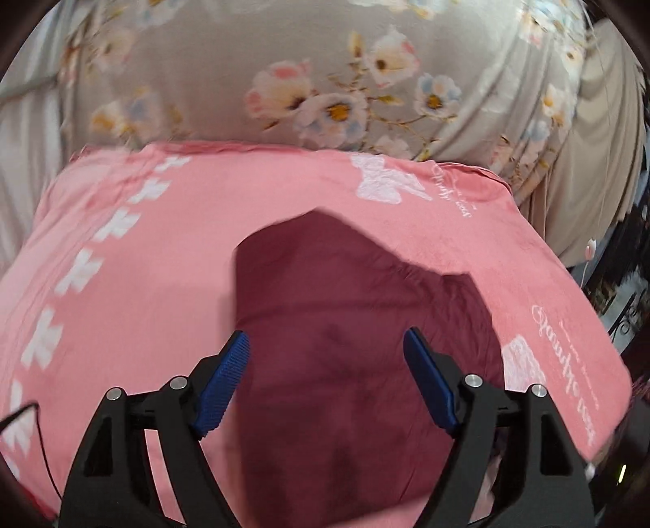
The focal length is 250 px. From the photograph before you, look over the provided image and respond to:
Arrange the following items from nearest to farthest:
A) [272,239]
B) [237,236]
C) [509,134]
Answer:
[272,239] → [237,236] → [509,134]

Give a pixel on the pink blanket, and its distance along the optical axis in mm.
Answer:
(122,252), 332 mm

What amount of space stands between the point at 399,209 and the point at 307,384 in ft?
1.467

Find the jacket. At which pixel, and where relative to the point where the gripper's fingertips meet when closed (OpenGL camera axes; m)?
(349, 325), offset (0.019, -0.013, -0.056)

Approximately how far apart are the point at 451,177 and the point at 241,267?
2.409 feet

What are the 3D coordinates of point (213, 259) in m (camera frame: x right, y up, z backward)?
(-0.167, 0.005, -0.350)

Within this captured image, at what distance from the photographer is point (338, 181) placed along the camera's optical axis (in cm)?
58.3

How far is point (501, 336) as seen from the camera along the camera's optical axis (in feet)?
0.927

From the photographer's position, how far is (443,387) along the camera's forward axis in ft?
0.222

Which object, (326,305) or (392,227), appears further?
(392,227)

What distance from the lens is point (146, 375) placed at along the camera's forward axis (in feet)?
0.656

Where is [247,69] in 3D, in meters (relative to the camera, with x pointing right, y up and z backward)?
(-0.189, 0.473, -0.452)

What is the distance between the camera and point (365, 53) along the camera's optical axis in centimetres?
46.3

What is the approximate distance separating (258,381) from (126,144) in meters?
0.836

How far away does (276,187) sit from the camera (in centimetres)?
52.5

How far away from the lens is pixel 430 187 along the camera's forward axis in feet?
2.145

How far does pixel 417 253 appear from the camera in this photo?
408 millimetres

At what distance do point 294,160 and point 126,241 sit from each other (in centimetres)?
45.6

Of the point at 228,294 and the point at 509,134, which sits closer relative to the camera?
the point at 228,294
